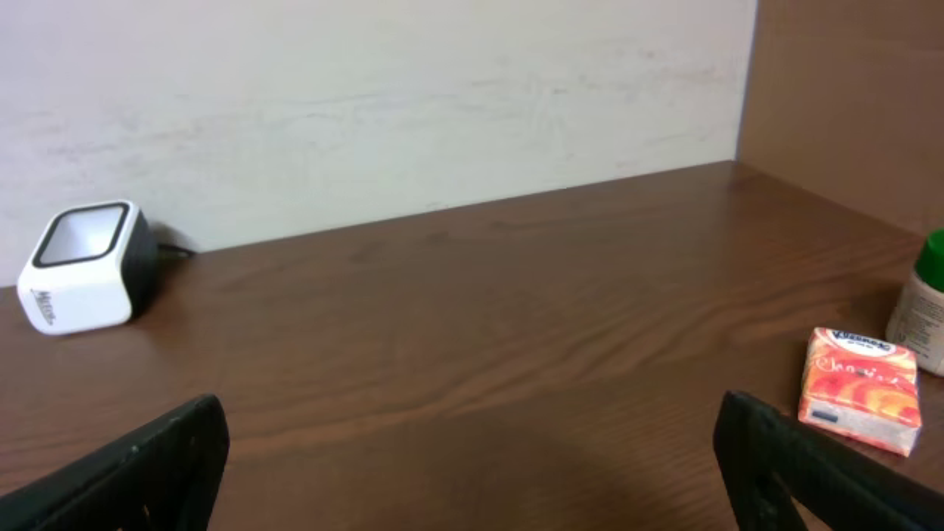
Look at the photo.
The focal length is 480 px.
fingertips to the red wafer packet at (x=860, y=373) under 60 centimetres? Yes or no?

yes

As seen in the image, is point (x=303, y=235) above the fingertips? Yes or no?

yes

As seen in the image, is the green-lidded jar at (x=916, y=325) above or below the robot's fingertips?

above

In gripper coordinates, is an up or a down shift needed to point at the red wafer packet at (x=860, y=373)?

down

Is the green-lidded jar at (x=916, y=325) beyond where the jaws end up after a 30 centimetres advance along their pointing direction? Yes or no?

no

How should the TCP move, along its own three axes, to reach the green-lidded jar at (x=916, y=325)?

right: 29.3 centimetres; down: 9.5 centimetres; forward: 19.7 centimetres

